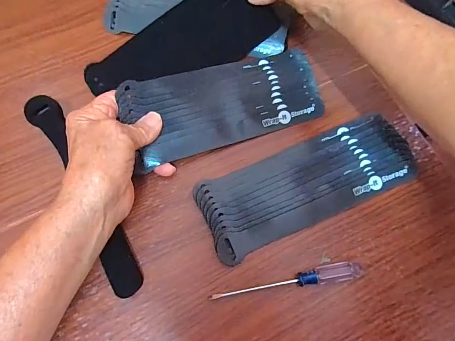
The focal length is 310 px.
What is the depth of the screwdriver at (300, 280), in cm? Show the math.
Edge pixels: (208, 297), (361, 274)
Physical size parallel to the image plane ≈ 13.0 cm
Size in pixels = sqrt((361 - 208)^2 + (297 - 274)^2) = 155 px
Distance from the camera = focal length * physical size / size in pixels = 310 * 13.0 / 155 = 26.0 cm
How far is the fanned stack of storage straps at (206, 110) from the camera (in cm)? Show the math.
Edge pixels: (121, 122), (308, 62)
Physical size parallel to the image plane ≈ 19.2 cm
Size in pixels = sqrt((308 - 121)^2 + (122 - 62)^2) = 196 px
Distance from the camera = focal length * physical size / size in pixels = 310 * 19.2 / 196 = 30.4 cm
